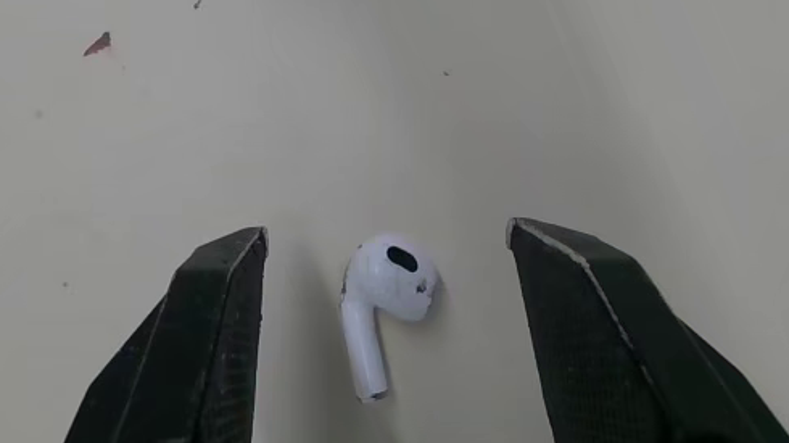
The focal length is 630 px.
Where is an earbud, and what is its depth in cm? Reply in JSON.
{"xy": [388, 284], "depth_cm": 11.0}
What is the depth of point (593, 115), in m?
0.125
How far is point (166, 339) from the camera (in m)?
0.068
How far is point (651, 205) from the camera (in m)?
0.119
